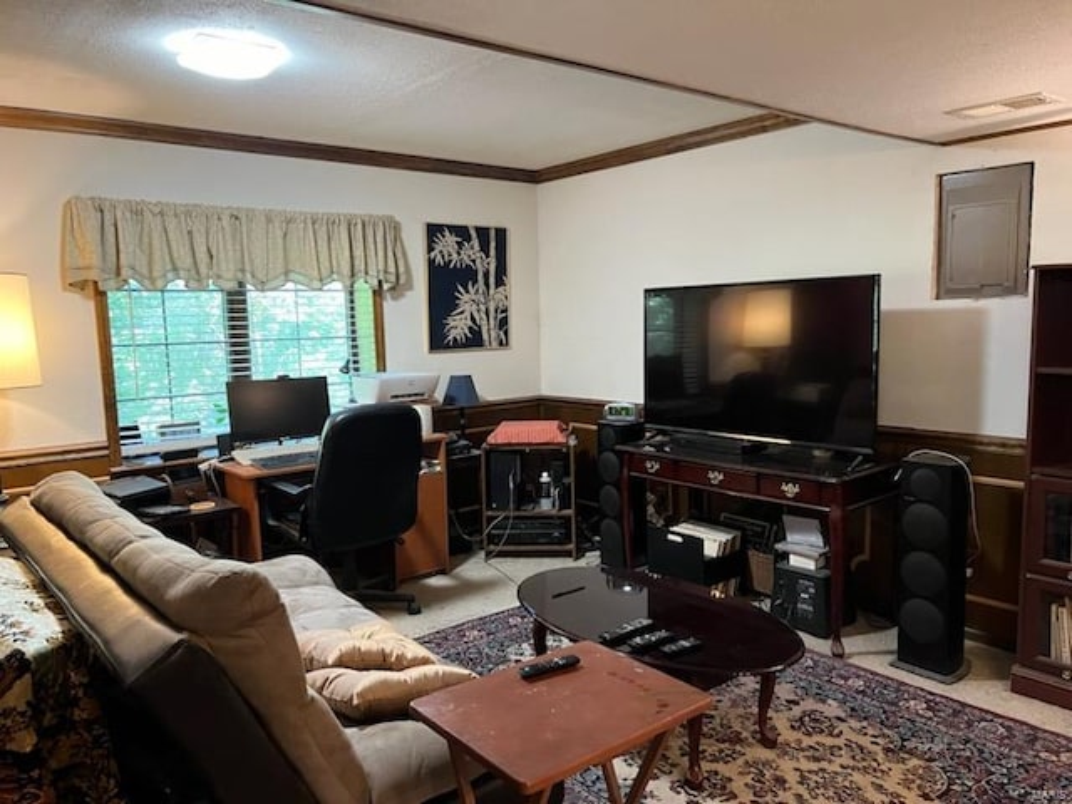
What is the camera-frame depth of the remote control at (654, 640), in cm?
251.8
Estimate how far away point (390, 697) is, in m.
1.808
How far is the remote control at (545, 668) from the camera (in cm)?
191.3
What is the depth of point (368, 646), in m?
1.941
